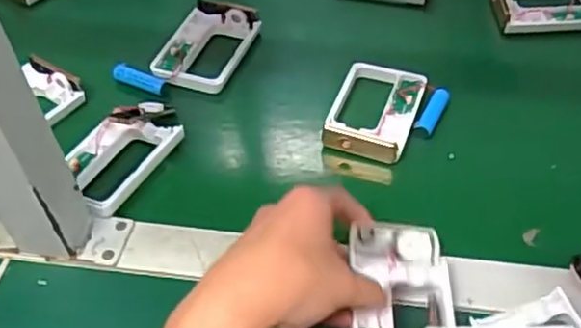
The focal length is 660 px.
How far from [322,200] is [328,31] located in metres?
0.31

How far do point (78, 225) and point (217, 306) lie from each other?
8.19 inches

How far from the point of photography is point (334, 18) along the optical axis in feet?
2.14

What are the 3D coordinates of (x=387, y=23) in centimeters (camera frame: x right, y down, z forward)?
(9.6, -13.8, 64.8)

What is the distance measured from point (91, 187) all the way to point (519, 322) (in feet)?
1.06

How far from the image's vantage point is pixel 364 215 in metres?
0.43

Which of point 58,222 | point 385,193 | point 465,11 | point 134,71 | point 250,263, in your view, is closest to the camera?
point 250,263

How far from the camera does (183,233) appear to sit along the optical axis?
0.48 meters

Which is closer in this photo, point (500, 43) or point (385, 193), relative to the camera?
point (385, 193)

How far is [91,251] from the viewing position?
0.47 m

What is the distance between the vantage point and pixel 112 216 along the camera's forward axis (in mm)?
489

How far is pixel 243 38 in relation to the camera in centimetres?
62.0

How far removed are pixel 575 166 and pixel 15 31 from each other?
51.0 centimetres

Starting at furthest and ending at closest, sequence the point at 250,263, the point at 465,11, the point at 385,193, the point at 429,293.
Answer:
1. the point at 465,11
2. the point at 385,193
3. the point at 429,293
4. the point at 250,263

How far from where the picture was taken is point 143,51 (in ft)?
2.07

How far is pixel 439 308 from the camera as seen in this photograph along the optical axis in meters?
0.41

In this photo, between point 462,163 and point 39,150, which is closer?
point 39,150

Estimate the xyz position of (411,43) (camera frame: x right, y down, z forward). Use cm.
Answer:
(11.6, -11.5, 62.8)

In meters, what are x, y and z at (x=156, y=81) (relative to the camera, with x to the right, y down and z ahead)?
(-0.113, -0.070, 0.581)

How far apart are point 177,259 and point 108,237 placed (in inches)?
2.04

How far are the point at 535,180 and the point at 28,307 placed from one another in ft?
1.23

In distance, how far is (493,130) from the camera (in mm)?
537
